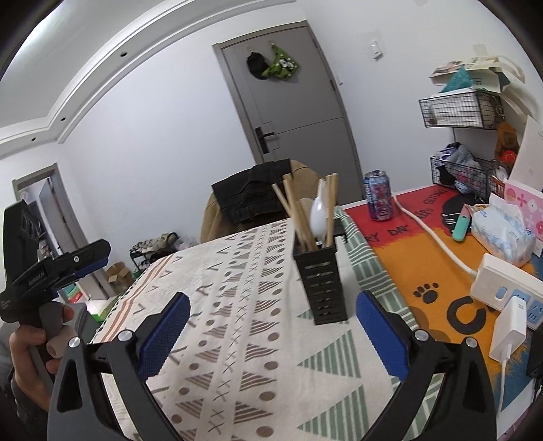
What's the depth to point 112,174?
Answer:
5.8 ft
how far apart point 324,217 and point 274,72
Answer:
5.5 ft
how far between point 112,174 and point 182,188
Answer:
3.1 ft
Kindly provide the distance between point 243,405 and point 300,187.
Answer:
2.1 ft
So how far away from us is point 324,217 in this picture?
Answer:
0.8 ft
